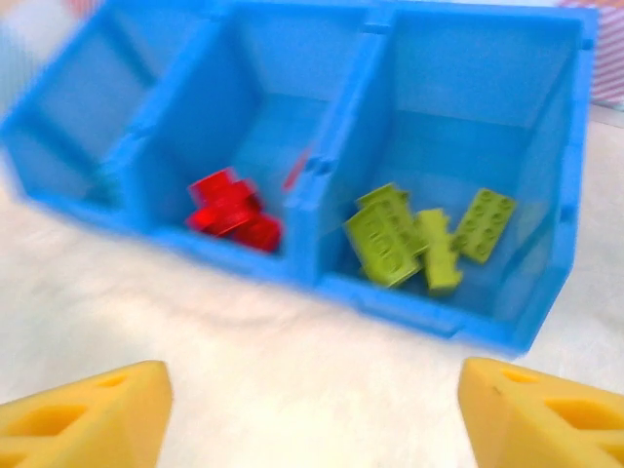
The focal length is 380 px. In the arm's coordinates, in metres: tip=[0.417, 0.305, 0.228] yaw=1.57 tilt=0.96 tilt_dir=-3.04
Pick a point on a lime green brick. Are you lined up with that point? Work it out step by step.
Lime green brick: at (486, 218)
Going straight down, the gripper lands at: (355, 420)
Error right in the picture: about 0.120 m
Error up in the picture: about 0.150 m
Picture right, in the arm's axes = (cos(yaw), sin(yaw)) = (cos(1.57), sin(1.57)) = (0.001, 1.000)
Picture up, in the arm's axes = (-sin(yaw), cos(yaw)) = (-1.000, 0.001)
Move = error right * picture right + error up * picture up = 0.120 * (0.001, 1.000) + 0.150 * (-1.000, 0.001) = (-0.150, 0.120) m
Target = tip + move = (0.417, 0.305) + (-0.150, 0.120) = (0.267, 0.425) m
Distance to move = sqrt((-0.150)^2 + 0.120^2) = 0.192 m
Lined up (within 0.02 m)? 0.192 >= 0.02, so no
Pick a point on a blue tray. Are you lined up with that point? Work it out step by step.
Blue tray: at (441, 99)
Going straight down, the gripper lands at: (355, 420)
Error right in the picture: about 0.102 m
Error up in the picture: about 0.275 m
Picture right, in the arm's axes = (cos(yaw), sin(yaw)) = (cos(1.57), sin(1.57)) = (0.001, 1.000)
Picture up, in the arm's axes = (-sin(yaw), cos(yaw)) = (-1.000, 0.001)
Move = error right * picture right + error up * picture up = 0.102 * (0.001, 1.000) + 0.275 * (-1.000, 0.001) = (-0.275, 0.102) m
Target = tip + move = (0.417, 0.305) + (-0.275, 0.102) = (0.142, 0.407) m
Distance to move = sqrt((-0.275)^2 + 0.102^2) = 0.293 m
Lined up (within 0.02 m)? 0.293 >= 0.02, so no
